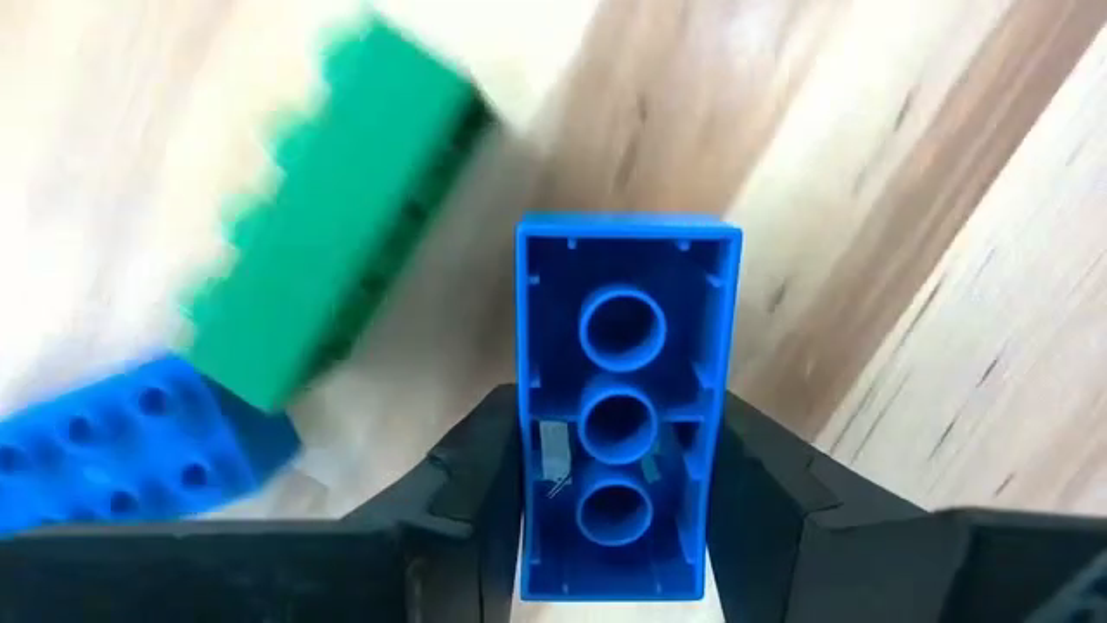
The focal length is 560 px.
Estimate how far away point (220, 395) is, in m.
0.115
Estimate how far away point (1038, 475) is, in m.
0.131
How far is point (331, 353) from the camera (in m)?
0.108
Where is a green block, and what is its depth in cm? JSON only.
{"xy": [371, 161], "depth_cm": 8.9}
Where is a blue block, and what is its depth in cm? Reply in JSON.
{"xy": [625, 277], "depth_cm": 9.2}
